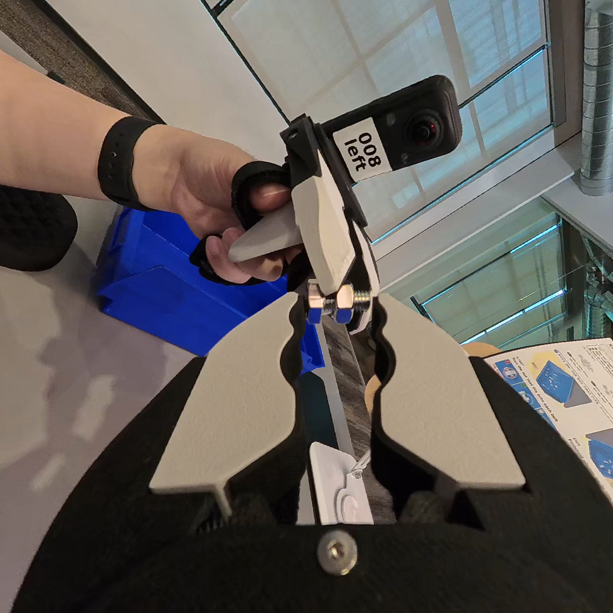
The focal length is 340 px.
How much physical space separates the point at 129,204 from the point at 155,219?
271 mm

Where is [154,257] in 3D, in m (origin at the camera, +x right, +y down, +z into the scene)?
(-0.205, -0.065, 0.501)

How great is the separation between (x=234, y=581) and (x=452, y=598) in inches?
1.17

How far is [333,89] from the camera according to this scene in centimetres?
264.6

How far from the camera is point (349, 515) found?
0.524 m

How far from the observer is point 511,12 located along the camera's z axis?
2430 mm

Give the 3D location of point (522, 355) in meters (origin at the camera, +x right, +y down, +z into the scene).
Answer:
(0.345, 0.080, 0.502)

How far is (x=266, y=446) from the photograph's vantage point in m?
0.071

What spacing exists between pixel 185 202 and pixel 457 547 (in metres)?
0.243

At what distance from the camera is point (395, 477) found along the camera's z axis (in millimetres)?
69

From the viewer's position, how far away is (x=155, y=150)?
23.4 centimetres

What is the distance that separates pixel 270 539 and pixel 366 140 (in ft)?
0.766

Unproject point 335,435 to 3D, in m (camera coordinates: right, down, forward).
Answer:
(0.060, 0.253, 0.646)

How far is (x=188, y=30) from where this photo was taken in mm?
2261

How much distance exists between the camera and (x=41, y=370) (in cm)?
30.3

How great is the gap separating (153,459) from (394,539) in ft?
0.159

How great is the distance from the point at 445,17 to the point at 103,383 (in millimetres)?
3223

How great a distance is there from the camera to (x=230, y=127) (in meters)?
2.681
